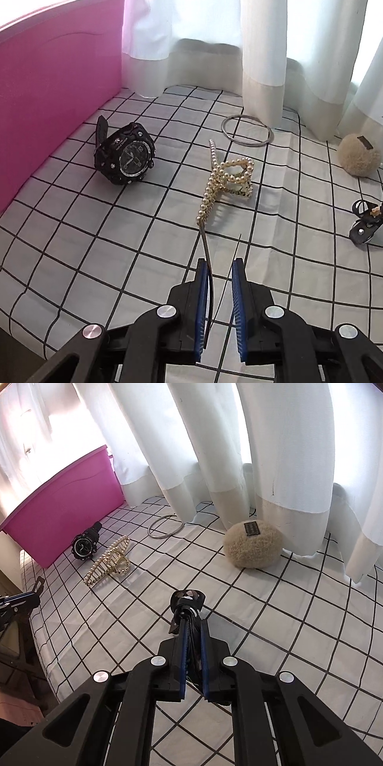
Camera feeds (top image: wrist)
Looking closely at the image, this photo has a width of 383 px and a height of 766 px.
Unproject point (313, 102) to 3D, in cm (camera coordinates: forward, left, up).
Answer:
(30.4, -17.4, 13.4)

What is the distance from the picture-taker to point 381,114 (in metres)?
0.251

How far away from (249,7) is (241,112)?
0.168 metres

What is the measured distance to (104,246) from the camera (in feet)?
0.701

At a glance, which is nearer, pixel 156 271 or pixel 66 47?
pixel 156 271

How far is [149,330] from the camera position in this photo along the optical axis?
0.065 meters

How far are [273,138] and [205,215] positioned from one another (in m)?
0.175

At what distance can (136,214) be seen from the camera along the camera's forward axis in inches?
9.33

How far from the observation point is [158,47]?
321 mm

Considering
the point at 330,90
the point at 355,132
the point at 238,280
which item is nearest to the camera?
the point at 238,280

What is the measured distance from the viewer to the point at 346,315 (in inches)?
6.67

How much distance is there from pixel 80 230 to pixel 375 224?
0.997ft

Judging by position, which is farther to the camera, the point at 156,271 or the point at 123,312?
the point at 156,271

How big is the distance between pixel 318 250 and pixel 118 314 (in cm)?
19.8

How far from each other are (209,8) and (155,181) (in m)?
0.292

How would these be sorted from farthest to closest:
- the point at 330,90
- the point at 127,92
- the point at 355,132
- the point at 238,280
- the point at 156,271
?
the point at 127,92 → the point at 355,132 → the point at 330,90 → the point at 156,271 → the point at 238,280

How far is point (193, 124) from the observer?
0.331 m

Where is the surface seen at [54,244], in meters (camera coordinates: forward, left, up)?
(0.211, 0.139, -0.051)

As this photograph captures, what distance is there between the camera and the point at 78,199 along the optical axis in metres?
0.247

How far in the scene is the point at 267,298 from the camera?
0.085 metres

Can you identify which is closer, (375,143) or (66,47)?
(66,47)

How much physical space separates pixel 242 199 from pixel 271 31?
0.665 feet

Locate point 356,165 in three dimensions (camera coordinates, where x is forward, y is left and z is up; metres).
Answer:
(0.267, -0.218, 0.038)
